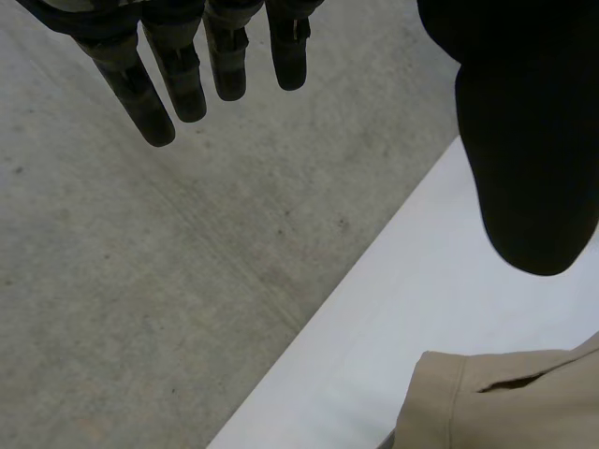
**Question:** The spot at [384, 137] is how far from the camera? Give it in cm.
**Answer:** About 81.9 cm from the camera.

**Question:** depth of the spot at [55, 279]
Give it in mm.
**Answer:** Estimated at 520 mm.

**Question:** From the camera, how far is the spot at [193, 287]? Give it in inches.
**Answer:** Looks like 23.5 in.

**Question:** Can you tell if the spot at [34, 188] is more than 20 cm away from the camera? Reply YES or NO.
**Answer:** YES

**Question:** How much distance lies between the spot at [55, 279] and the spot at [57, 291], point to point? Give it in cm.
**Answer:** About 1.8 cm, straight-line.

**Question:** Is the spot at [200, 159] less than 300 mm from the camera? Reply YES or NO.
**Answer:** NO

